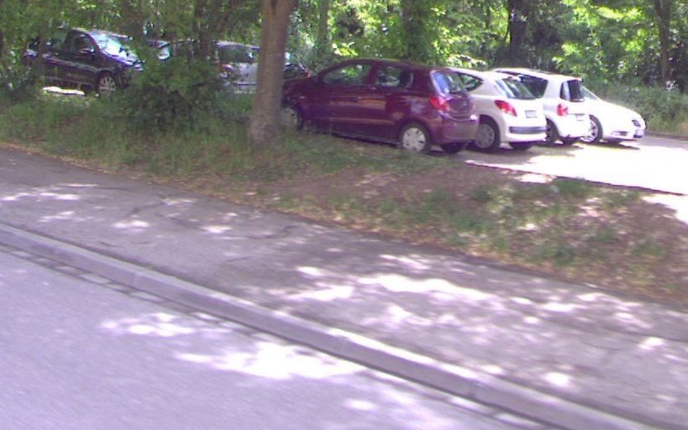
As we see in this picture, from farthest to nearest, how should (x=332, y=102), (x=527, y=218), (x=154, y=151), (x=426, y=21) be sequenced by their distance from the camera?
(x=426, y=21) > (x=332, y=102) > (x=154, y=151) > (x=527, y=218)

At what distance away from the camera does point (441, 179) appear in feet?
35.6

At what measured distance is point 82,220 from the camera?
836 cm

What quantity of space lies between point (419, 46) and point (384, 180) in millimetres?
10069

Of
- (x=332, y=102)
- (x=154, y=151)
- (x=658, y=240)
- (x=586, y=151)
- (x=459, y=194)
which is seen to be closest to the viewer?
(x=658, y=240)

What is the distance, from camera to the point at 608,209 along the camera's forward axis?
30.7 feet

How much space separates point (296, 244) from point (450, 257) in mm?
1461

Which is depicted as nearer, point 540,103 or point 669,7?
point 540,103

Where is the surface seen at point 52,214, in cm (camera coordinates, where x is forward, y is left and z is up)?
(857, 276, 4)

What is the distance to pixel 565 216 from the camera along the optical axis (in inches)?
365

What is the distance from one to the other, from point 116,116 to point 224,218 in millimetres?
5126

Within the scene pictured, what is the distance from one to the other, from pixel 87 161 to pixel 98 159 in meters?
0.18

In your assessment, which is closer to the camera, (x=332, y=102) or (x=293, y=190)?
(x=293, y=190)

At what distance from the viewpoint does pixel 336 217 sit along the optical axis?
9466 mm

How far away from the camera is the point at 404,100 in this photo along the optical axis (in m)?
13.1

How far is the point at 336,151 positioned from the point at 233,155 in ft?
5.05

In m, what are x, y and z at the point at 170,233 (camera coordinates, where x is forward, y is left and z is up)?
(8.07, 1.57, -0.14)

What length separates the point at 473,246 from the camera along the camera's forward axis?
844 centimetres

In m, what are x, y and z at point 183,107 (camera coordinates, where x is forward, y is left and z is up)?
(13.25, 2.44, 1.63)

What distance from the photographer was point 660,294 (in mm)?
7057

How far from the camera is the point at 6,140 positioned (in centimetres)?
1319

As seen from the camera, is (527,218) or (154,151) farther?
(154,151)

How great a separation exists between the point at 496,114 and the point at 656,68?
1959cm
